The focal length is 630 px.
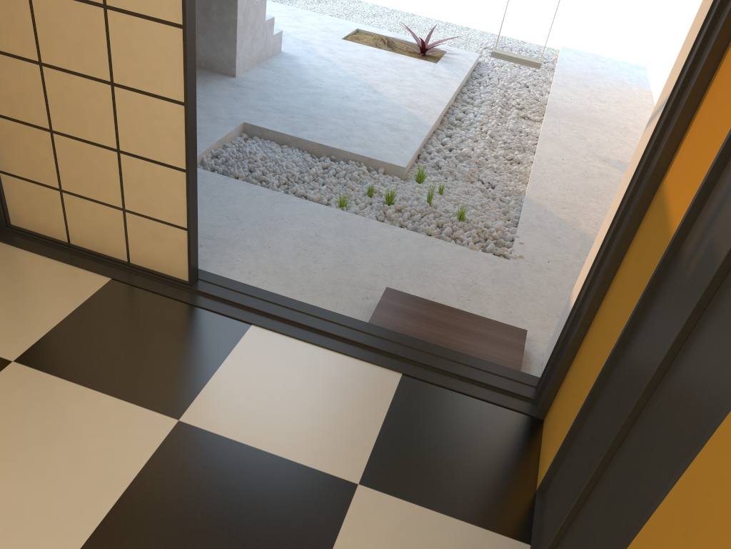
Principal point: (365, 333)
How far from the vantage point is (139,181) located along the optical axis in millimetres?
2524

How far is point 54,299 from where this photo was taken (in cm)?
257

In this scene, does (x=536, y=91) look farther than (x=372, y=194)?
Yes

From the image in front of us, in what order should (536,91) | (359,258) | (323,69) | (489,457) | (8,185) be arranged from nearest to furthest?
(489,457) < (8,185) < (359,258) < (323,69) < (536,91)

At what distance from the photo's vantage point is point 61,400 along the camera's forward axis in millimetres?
2174

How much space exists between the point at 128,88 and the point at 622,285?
185 centimetres

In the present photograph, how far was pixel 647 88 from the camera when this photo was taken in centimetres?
710

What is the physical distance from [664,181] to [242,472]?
61.4 inches

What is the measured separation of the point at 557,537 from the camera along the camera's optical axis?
5.80 feet

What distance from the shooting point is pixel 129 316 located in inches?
101

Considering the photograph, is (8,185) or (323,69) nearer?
(8,185)

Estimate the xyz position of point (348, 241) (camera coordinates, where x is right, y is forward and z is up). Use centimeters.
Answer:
(-10, 353, 52)

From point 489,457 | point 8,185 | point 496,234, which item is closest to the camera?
point 489,457

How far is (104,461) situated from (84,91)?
1375 millimetres

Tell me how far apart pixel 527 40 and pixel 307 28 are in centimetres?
592

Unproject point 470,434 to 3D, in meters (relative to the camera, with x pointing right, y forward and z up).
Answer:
(0.39, 2.35, -0.38)

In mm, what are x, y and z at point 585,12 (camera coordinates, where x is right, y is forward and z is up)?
(4858, 13904, 7086)

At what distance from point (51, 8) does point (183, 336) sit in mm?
1244

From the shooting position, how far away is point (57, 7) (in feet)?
7.21

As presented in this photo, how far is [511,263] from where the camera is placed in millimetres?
3636

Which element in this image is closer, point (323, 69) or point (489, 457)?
point (489, 457)

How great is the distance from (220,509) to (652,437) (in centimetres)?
126

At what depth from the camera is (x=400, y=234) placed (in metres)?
3.69
